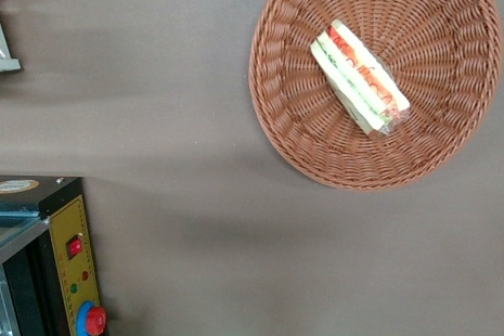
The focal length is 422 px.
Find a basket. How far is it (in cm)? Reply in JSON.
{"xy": [435, 20], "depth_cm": 50.9}
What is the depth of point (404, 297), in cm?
66.9
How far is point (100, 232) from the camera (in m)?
0.639
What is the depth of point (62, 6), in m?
0.525
